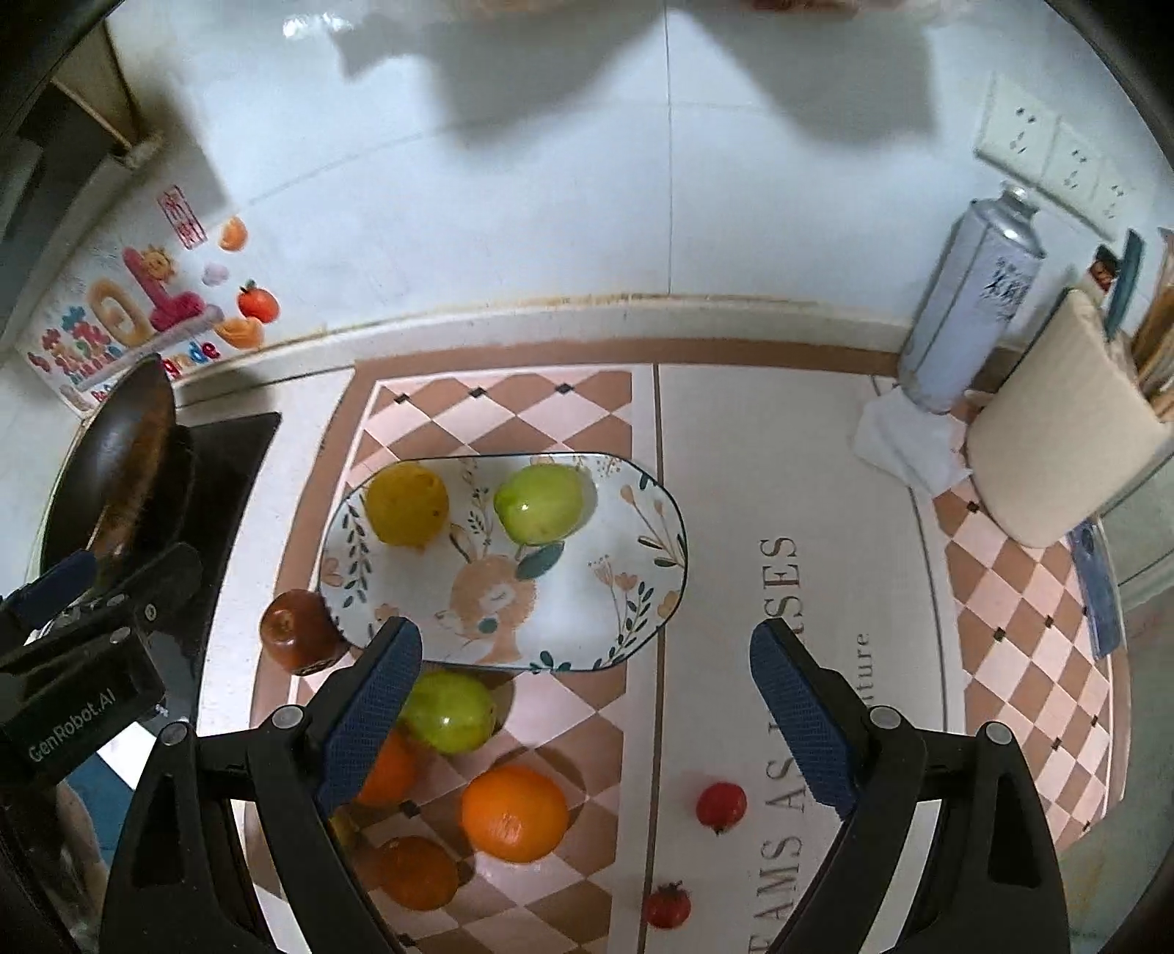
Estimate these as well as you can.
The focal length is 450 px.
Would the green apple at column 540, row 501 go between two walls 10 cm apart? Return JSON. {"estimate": true}
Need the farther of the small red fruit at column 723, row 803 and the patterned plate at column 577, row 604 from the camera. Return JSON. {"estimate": "patterned plate"}
